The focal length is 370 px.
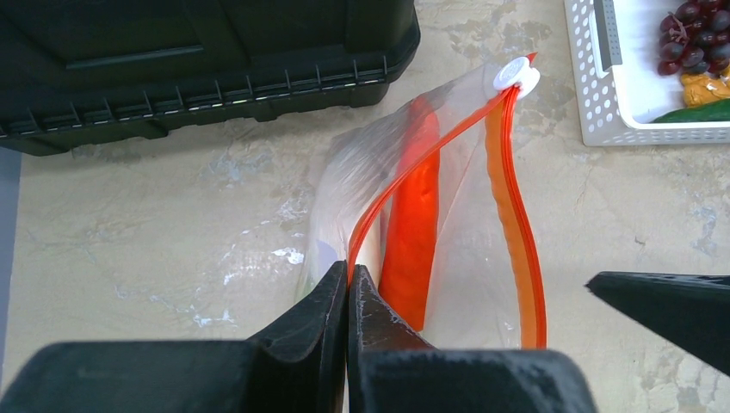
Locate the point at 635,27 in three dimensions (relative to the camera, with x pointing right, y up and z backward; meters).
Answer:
(0.326, 0.222, -0.450)

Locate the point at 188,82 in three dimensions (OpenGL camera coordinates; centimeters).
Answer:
(-14.0, 9.8, -28.7)

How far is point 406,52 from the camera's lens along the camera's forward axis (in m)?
0.309

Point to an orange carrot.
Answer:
[414, 224]

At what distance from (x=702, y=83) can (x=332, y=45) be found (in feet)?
1.437

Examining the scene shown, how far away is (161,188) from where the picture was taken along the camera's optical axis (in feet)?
1.297

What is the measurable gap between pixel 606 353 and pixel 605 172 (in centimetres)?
20.1

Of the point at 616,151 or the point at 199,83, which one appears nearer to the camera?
the point at 199,83

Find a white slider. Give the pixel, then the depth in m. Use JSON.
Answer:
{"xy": [516, 76], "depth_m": 0.138}

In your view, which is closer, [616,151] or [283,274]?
[283,274]

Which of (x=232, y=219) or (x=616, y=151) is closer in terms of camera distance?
(x=232, y=219)

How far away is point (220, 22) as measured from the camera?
239mm

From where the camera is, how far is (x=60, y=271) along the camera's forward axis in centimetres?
37.7

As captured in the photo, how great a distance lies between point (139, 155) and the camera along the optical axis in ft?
1.310

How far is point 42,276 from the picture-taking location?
37.5 centimetres

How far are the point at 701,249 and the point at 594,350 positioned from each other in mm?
174

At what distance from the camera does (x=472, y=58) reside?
1.436 ft

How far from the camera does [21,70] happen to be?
0.815ft

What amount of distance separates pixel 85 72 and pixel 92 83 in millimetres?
11

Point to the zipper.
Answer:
[519,213]
